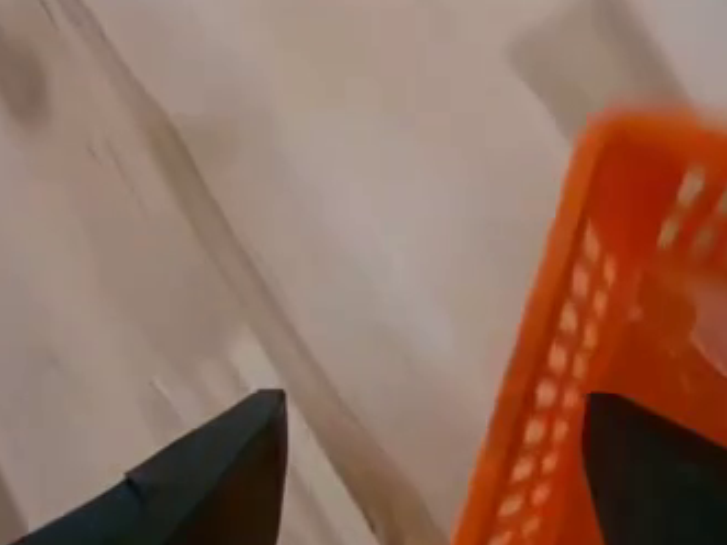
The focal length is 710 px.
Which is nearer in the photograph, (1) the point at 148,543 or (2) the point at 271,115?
(1) the point at 148,543

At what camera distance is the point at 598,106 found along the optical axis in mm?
176

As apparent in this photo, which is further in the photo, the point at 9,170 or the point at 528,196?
the point at 9,170

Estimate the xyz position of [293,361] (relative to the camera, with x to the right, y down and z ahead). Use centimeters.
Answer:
(-1.9, 2.4, 18.9)

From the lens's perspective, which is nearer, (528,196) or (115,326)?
(528,196)

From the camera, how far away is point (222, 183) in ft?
0.668

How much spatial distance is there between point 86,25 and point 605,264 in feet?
0.567

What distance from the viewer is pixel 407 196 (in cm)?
18.7

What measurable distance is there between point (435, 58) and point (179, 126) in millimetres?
77

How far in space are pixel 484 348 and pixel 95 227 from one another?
120 mm

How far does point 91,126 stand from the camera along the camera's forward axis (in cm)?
22.0

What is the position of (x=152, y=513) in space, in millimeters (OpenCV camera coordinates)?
(-20, 22, 65)

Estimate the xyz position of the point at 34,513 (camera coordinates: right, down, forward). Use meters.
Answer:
(-0.095, 0.070, 0.205)

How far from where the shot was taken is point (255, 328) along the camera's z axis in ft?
0.636

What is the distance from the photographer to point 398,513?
0.175m

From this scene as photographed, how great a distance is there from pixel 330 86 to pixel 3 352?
4.98 inches

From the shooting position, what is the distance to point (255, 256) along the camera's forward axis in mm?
197

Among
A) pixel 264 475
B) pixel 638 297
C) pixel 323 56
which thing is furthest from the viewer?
pixel 323 56

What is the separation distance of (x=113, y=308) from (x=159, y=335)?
0.057 ft

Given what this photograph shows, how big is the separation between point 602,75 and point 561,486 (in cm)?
10.0

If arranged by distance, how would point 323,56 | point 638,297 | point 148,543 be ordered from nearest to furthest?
point 148,543
point 638,297
point 323,56

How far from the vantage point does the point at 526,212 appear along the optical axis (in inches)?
6.99

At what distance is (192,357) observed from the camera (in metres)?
0.198
